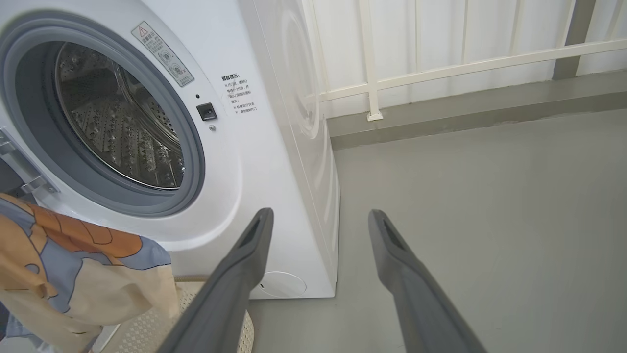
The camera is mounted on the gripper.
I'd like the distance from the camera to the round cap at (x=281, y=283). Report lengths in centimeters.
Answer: 49.0 centimeters
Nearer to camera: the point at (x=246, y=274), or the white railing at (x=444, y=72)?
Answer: the point at (x=246, y=274)
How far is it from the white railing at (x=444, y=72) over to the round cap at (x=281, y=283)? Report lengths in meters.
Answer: 1.025 meters
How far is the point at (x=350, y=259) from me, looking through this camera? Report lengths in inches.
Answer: 23.8 inches
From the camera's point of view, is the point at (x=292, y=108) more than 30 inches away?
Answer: no
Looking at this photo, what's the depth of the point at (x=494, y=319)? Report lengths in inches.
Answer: 16.4 inches
